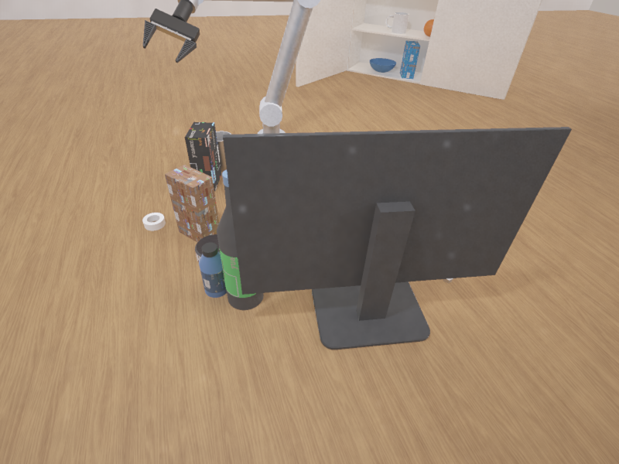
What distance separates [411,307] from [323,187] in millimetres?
364

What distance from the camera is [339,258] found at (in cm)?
64.3

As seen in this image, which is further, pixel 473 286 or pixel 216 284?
pixel 473 286

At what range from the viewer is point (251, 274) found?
639mm

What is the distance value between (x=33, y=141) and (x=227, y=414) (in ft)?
4.090

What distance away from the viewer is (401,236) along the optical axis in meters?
0.591

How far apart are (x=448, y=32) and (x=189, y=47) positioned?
1.249 m

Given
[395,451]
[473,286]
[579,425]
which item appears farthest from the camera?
[473,286]

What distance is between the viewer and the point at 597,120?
1.625 m

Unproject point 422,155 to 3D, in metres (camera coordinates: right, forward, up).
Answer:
(0.164, 0.528, 0.112)

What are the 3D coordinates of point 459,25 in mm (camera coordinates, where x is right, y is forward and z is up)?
(700, 1689, 963)

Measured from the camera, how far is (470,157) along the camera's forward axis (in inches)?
21.34

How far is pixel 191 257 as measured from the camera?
0.859 meters

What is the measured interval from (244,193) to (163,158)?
32.12 inches

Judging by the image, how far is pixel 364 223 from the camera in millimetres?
598

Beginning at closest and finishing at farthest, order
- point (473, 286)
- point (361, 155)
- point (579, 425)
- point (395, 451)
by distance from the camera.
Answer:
point (361, 155), point (395, 451), point (579, 425), point (473, 286)

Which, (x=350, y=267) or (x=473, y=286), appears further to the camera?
(x=473, y=286)

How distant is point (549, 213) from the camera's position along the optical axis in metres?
1.056

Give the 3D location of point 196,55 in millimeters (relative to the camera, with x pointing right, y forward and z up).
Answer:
(-679, 2191, 1067)

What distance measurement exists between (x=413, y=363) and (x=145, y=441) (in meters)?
0.464

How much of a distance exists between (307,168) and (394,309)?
1.268 ft

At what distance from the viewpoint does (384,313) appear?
0.721 meters

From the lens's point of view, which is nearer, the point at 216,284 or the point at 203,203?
the point at 216,284
